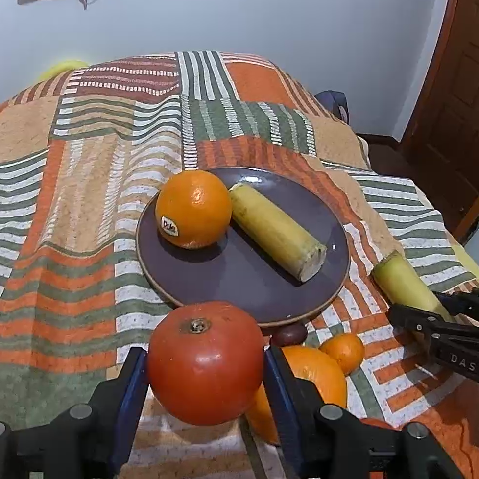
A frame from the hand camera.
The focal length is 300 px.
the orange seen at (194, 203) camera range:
22 centimetres
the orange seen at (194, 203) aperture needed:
6 centimetres
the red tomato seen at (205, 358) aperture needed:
4 centimetres
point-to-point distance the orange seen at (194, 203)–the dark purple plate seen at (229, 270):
6 centimetres
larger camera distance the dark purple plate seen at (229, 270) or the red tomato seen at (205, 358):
the dark purple plate
